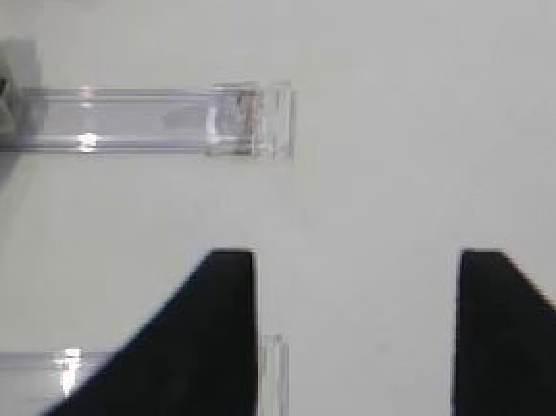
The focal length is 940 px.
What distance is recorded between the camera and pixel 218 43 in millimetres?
450

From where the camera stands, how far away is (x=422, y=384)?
1.156 feet

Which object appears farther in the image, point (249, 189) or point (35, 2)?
point (35, 2)

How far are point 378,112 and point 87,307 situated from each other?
0.494ft

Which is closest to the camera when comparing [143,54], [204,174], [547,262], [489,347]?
[489,347]

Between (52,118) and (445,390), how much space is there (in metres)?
0.21

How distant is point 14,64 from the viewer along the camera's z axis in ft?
1.46

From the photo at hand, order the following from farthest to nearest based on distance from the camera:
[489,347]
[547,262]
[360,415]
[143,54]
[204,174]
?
1. [143,54]
2. [204,174]
3. [547,262]
4. [360,415]
5. [489,347]

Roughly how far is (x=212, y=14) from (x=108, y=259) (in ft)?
0.46

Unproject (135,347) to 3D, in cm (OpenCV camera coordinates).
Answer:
(-1.4, 1.3, 9.5)

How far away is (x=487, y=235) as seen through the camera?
1.264ft

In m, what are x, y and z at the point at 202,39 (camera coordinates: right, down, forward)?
(-0.036, -0.081, 0.452)

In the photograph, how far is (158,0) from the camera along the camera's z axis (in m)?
0.47

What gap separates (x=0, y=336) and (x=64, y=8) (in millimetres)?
174

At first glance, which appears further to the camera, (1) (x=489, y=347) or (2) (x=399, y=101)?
(2) (x=399, y=101)

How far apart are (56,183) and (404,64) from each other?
166 millimetres

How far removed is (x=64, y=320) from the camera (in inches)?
14.73

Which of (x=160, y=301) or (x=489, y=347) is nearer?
(x=489, y=347)

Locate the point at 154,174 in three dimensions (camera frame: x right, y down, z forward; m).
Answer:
(-0.053, -0.015, 0.410)

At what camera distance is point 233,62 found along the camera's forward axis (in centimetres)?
44.3

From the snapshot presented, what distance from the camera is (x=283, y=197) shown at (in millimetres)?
401

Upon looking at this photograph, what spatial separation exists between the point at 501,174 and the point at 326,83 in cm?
9.2

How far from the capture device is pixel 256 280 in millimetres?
380
